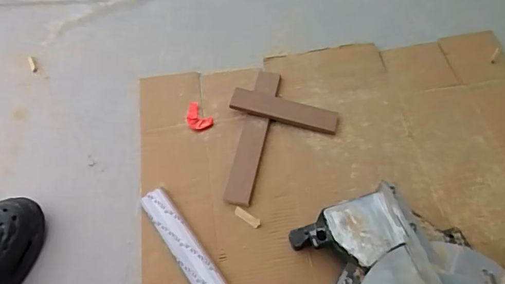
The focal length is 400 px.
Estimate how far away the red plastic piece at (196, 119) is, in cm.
82.2
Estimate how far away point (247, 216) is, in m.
0.716
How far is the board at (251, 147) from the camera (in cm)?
79.6
